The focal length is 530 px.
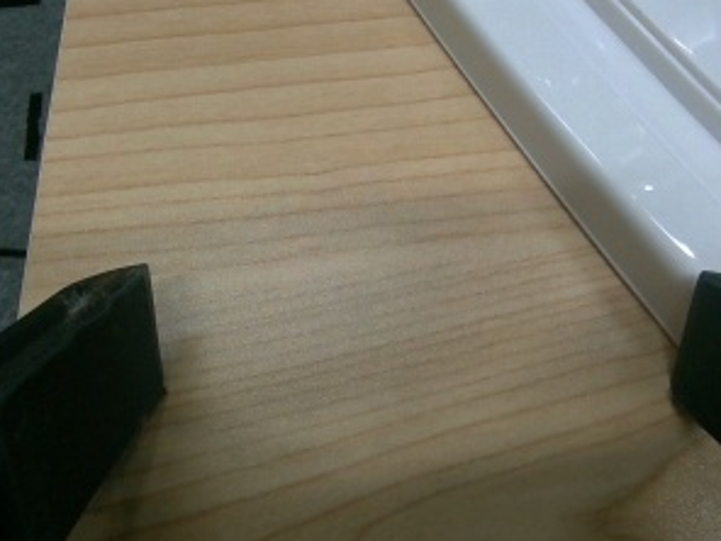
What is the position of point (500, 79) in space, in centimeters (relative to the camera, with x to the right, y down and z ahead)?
(3.1, -4.3, 11.8)

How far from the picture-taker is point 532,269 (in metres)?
0.106

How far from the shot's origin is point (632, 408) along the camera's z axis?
3.71 inches

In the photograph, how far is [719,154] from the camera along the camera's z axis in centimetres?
11.1

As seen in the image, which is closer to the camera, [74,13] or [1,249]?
[74,13]

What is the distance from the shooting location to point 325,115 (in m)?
0.122

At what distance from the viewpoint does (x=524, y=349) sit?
0.324 feet

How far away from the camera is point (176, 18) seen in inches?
5.31

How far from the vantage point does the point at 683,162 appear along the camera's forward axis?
108mm

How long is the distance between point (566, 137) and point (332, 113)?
0.052m

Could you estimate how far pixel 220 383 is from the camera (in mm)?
96

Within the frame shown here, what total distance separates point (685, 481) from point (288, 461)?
0.223 feet

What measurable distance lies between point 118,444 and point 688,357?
8.6 centimetres

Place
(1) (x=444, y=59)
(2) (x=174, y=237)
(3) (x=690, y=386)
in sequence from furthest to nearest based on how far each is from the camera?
(1) (x=444, y=59), (2) (x=174, y=237), (3) (x=690, y=386)

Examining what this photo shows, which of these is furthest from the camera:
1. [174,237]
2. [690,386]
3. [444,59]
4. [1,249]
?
[1,249]

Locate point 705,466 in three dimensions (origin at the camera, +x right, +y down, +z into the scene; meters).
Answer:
(0.060, 0.034, 0.090)

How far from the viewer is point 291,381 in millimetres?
96

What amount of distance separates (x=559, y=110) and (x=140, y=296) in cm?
8.9

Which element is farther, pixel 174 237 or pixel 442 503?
pixel 174 237

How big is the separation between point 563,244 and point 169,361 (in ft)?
0.266

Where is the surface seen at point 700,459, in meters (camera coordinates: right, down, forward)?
(0.059, 0.033, 0.090)

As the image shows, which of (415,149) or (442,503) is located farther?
(415,149)

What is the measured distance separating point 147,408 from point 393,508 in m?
0.043
